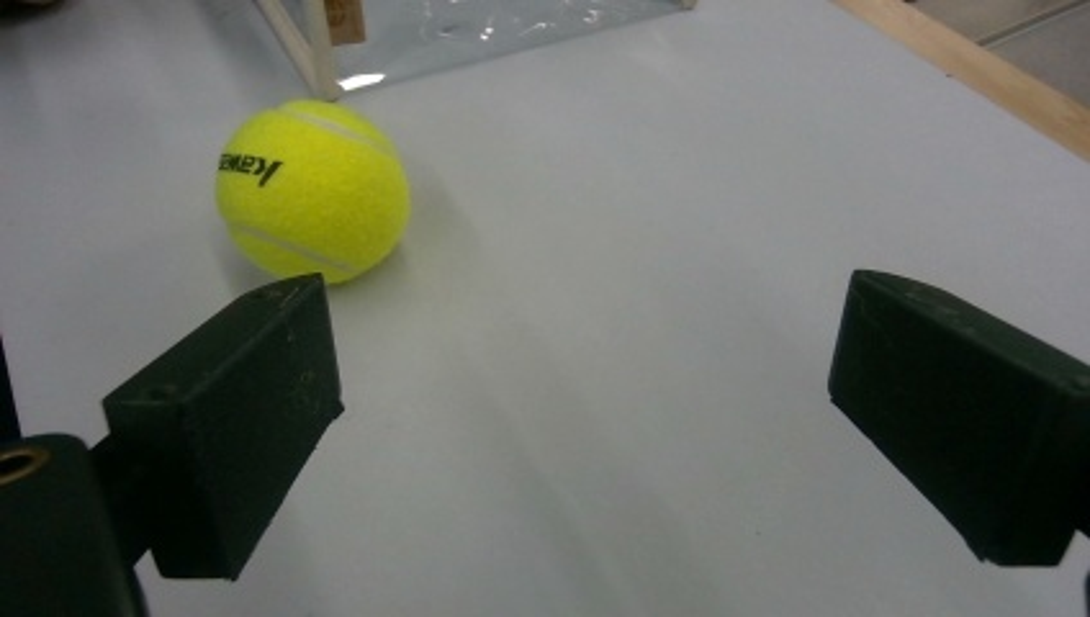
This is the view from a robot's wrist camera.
gripper aperture needed for the yellow tennis ball?
1. 6.2 centimetres 2. 11.4 centimetres
1
Along the viewing direction, how far away is the yellow tennis ball?
1. 11.8 centimetres 2. 7.6 centimetres 3. 18.3 centimetres
3
